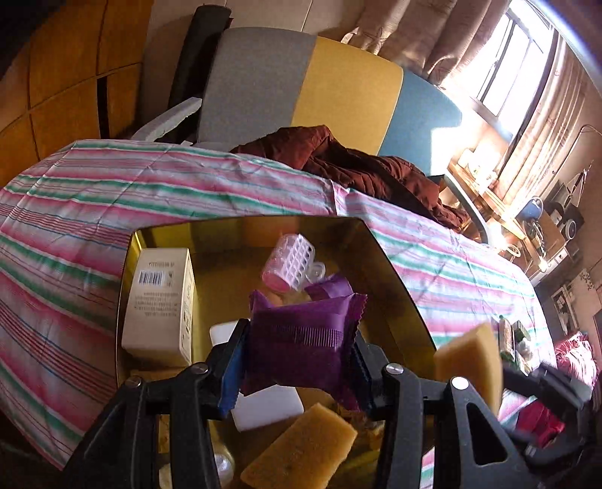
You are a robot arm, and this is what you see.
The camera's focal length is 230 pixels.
In this image, which is closer: the open gold tin seen at [395, 286] or the yellow sponge seen at [301, 451]? Reply in plain English. It looks like the yellow sponge is nearer.
What depth would a depth sensor at the camera report for the white carton seen at [162, 301], in inches? Reply in plain English. About 6.3 inches.
Which is nearer to the camera, would you say: the white block seen at [267, 406] or the surface at [166, 241]? Reply in plain English. Should be the white block seen at [267, 406].
depth from camera for the surface at [448, 325]
(in inches) Reply in plain English. Somewhere near 11.6 inches.
